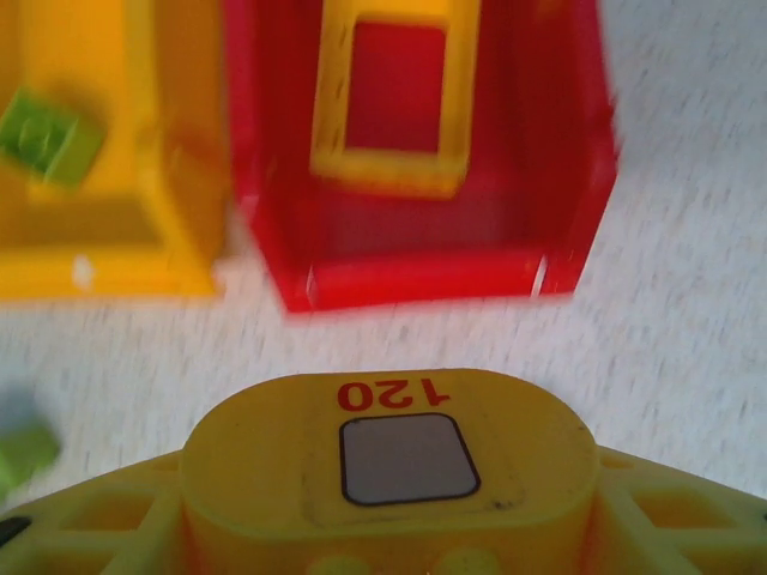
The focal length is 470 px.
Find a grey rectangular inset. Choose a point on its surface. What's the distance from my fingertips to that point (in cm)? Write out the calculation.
Where the fingertips would meet: pixel (392, 466), depth ~ 9.3 cm
Grey rectangular inset: pixel (408, 458), depth ~ 6.7 cm
Ahead = object depth - fingertip depth = 6.7 - 9.3 = -2.6 cm
Right of the fingertips ~ 0.2 cm
Down from the fingertips ~ -1.1 cm
Straight-line distance = sqrt(ahead**2 + right**2 + down**2) = sqrt((-2.6)**2 + 0.2**2 + (-1.1)**2) = 2.8 cm
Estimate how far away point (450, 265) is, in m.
0.180
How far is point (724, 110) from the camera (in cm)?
21.8
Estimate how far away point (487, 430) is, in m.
0.073
